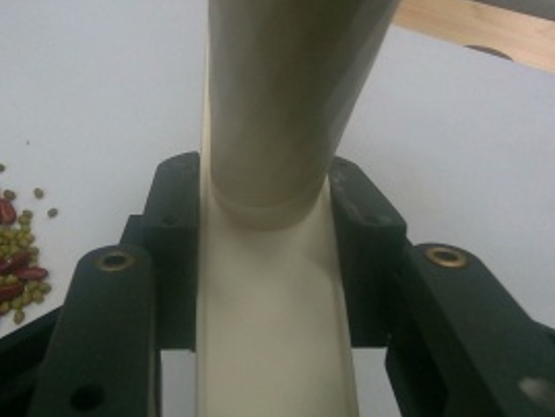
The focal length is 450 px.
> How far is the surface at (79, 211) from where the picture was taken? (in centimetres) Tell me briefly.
The distance from the camera to the surface at (79, 211) is 20.6 cm.
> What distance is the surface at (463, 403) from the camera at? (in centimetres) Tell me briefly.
From where the picture was taken, the surface at (463, 403) is about 5.8 cm away.
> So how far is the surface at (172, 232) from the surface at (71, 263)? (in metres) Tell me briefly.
Measured in 3D, the distance from the surface at (172, 232) to the surface at (71, 263) is 0.134 m.
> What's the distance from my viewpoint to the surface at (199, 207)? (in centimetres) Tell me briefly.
Along the camera's viewing axis, the surface at (199, 207) is 9.0 cm out.
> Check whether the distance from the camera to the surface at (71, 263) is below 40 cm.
Yes.
